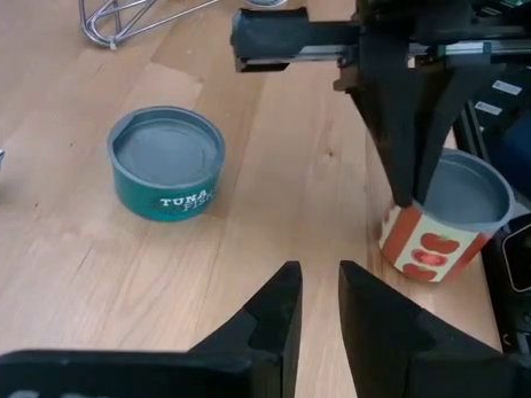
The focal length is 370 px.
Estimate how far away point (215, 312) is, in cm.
19.7
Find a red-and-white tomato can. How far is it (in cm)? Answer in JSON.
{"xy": [446, 224], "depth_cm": 19.8}
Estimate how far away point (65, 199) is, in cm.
21.2
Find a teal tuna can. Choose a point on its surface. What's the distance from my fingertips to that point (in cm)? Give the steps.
Where the fingertips would meet: pixel (317, 274), depth ≈ 11.0 cm
Teal tuna can: pixel (166, 161), depth ≈ 21.3 cm
Forward = object depth - fingertip depth = 21.3 - 11.0 = 10.3 cm
Right of the fingertips ≈ -7.7 cm
Down from the fingertips ≈ -4.7 cm
Total distance = √(forward² + right² + down²) = √(10.3² + (-7.7)² + (-4.7)²) = 13.7 cm
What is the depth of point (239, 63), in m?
0.165
